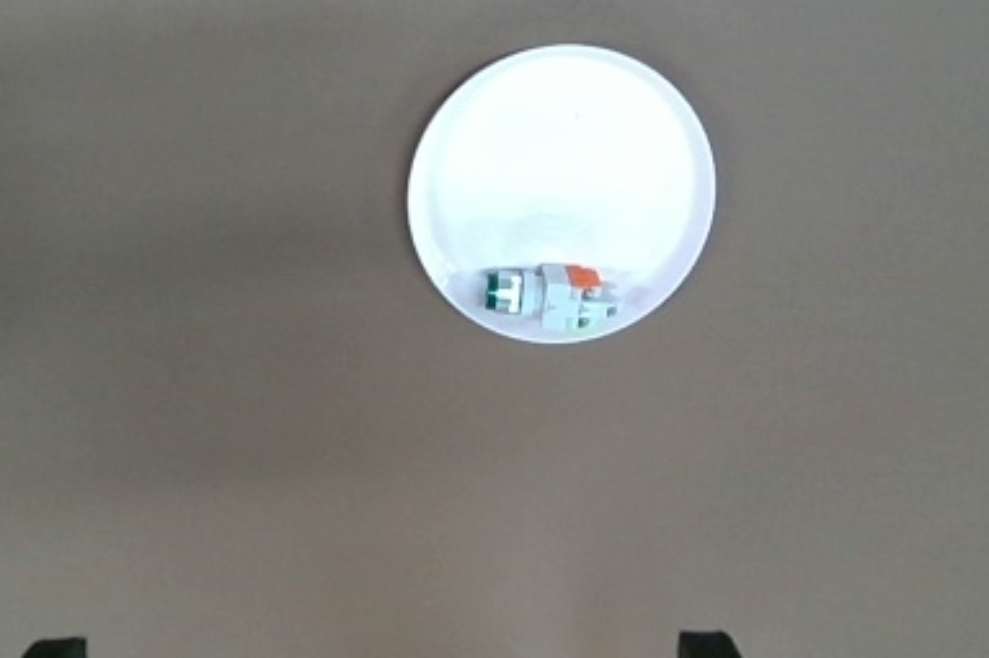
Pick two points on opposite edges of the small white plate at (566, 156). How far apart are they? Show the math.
True span: about 18.6 cm
Opposite edges: (409, 193), (716, 193)
Span in pixels = 716 - 409 = 307 px
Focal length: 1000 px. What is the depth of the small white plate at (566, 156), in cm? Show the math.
Distance from the camera = focal length * true span / span in pixels = 1000 * 18.6 / 307 = 60.6 cm
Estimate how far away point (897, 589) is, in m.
0.73
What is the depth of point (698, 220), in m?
0.61
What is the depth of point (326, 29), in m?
0.57
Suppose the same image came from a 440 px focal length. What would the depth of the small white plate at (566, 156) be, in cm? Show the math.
Distance from the camera = focal length * true span / span in pixels = 440 * 18.6 / 307 = 26.7 cm
